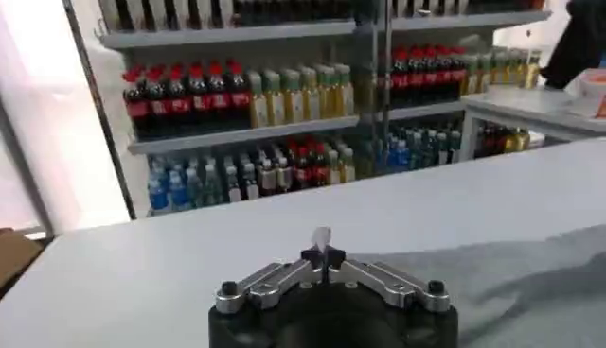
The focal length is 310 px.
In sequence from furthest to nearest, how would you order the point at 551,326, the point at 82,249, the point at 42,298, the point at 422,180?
the point at 422,180 > the point at 82,249 > the point at 42,298 > the point at 551,326

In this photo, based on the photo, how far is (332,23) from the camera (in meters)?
1.166

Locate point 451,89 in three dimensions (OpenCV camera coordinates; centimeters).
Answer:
(69.3, -39.8, 143.9)

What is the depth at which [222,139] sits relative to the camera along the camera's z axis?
1.164 metres

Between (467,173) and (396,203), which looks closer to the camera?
(396,203)

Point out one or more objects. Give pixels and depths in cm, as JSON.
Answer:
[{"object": "shirt", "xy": [535, 273], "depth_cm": 31.8}]

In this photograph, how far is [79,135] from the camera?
1595 millimetres

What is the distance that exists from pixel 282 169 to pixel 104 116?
0.643m

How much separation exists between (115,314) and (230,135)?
913 mm

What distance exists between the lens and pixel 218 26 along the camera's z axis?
1.097 metres

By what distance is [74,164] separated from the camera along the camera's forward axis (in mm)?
1634

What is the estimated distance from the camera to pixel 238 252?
1.239ft

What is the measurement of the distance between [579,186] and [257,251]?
0.500 m

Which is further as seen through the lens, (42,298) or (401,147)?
(401,147)

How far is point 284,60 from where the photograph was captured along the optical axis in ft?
4.811

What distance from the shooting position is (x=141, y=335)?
0.275 meters

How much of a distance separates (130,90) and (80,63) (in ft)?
2.225

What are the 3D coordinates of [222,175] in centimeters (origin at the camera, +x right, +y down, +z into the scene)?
(-32.0, 0.1, 126.9)
